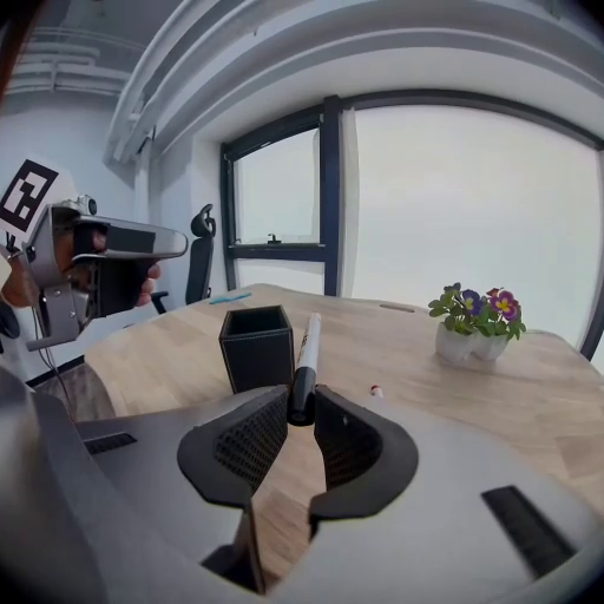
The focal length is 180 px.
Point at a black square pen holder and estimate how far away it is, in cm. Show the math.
Position in the image: (254, 336)
Endpoints: (222, 353), (293, 344)
Size in the image = √((293 − 222)² + (353 − 344)²) = 72 px
Physical size ≈ 8.5 cm
Depth = focal length × physical size ÷ size in the image = 180 × 8.5 ÷ 72 = 21.2 cm
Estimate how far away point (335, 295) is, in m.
0.972
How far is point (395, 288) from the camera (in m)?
0.879
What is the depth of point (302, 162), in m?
0.909
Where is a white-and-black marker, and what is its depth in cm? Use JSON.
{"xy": [304, 382], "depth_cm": 11.1}
